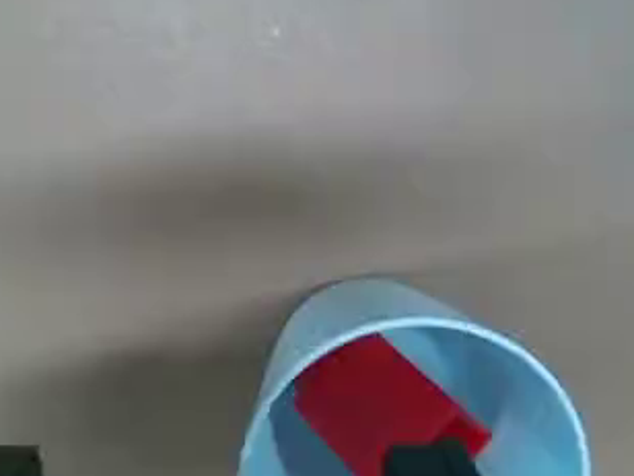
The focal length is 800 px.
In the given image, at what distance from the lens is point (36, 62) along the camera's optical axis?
229 mm

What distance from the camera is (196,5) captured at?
23.1 cm

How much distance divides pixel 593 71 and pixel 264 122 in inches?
4.01

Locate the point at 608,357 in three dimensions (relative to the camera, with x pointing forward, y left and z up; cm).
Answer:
(26.2, -9.3, -3.8)

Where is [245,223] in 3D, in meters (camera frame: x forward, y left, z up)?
(0.244, 0.022, 0.005)

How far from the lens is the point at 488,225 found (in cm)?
25.1

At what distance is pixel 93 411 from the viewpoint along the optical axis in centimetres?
24.9

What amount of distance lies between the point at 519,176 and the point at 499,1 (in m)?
0.05

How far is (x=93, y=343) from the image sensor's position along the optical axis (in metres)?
0.25

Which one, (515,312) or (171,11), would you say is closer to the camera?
(171,11)

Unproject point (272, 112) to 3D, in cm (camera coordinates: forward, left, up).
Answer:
(23.9, 1.3, 3.8)

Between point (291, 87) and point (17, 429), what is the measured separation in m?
0.14

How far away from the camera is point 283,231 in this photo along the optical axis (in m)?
0.24

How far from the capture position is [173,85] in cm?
23.4

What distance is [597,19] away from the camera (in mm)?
243

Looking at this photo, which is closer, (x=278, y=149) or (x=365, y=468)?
(x=365, y=468)

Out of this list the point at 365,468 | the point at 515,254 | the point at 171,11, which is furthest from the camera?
the point at 515,254

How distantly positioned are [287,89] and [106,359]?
101 millimetres

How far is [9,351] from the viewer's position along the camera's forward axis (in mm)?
243

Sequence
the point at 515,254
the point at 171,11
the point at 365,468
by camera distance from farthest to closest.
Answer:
the point at 515,254 → the point at 171,11 → the point at 365,468

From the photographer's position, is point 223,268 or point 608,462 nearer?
point 223,268

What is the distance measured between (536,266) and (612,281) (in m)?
0.03

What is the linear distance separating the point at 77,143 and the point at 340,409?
110 mm
